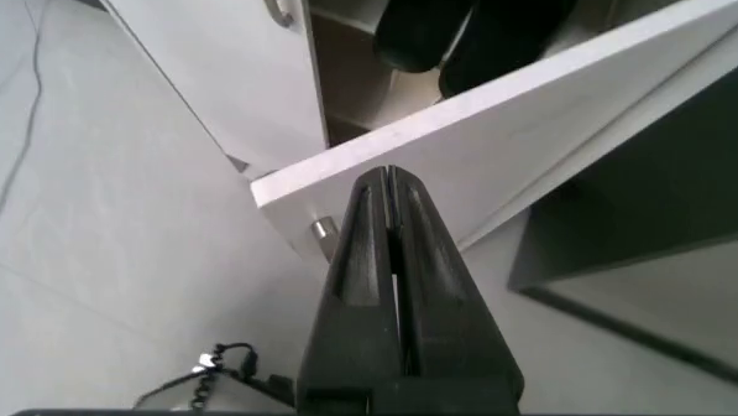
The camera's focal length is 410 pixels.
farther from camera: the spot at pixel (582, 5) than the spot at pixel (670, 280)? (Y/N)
N
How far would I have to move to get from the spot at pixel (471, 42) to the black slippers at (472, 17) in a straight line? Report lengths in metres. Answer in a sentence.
Between the spot at pixel (471, 42) and the black slippers at (472, 17), the distance is 0.029 metres.
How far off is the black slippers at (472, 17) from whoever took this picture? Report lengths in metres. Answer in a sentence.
Seen from the camera, the black slippers at (472, 17) lie at a depth of 0.422 metres.
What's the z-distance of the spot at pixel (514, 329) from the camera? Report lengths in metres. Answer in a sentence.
The distance from the camera to the spot at pixel (514, 329) comes out to 1.017 metres.
